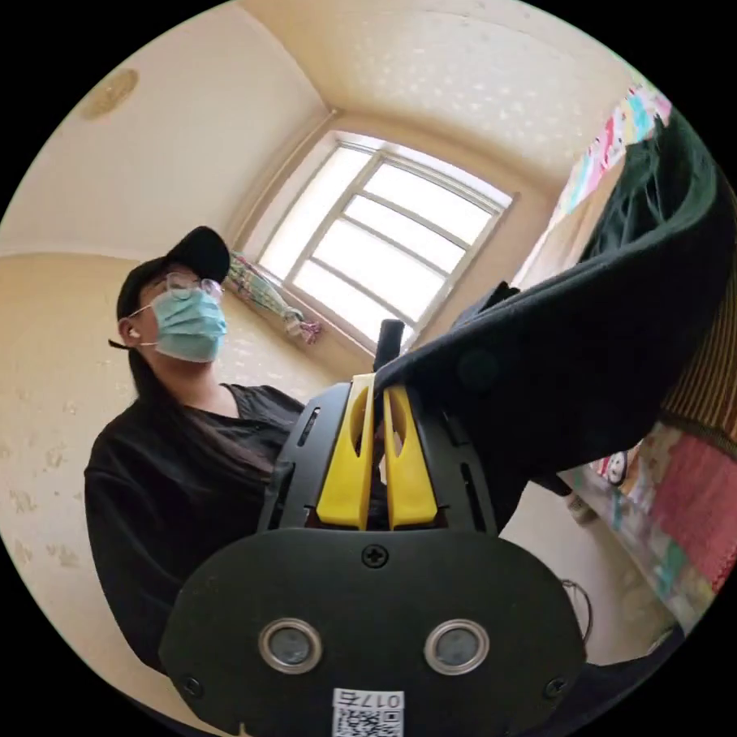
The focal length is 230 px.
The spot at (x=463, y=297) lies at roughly 156.1 cm from the camera.
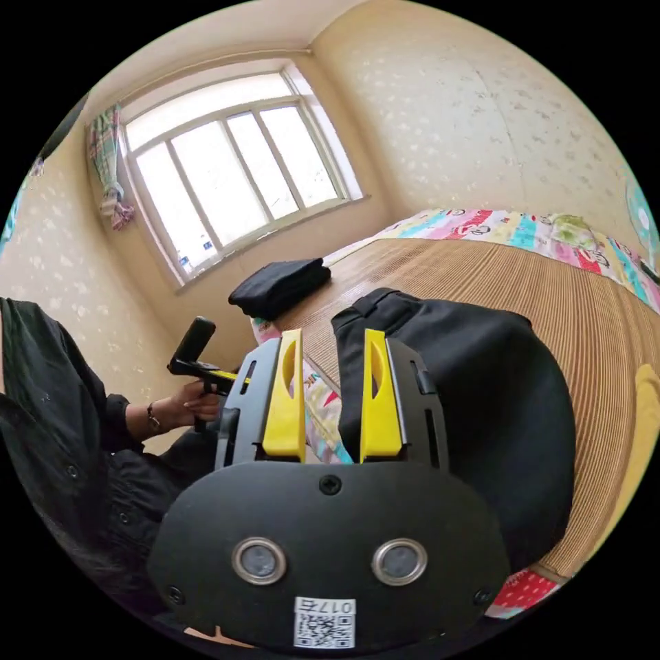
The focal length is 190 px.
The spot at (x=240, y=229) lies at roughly 131.1 cm from the camera.
